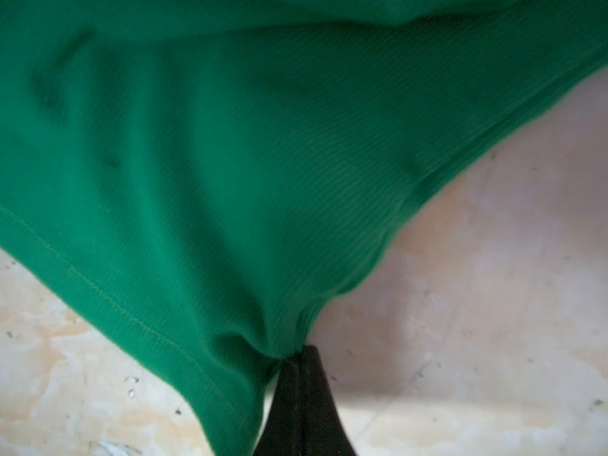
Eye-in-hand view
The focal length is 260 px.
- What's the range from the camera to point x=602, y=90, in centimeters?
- 7.5 cm, roughly.
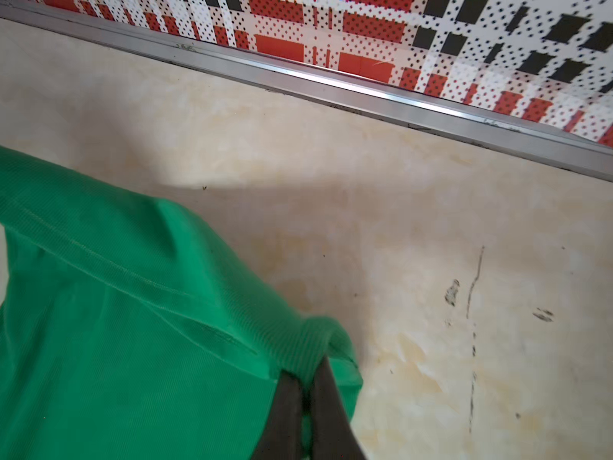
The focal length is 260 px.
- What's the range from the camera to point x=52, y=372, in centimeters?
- 22.2 cm, roughly.
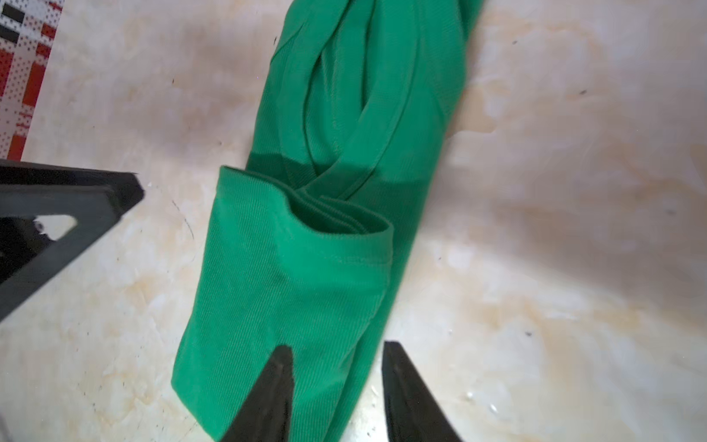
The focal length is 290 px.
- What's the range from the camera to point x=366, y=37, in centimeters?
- 19.2 cm, roughly.
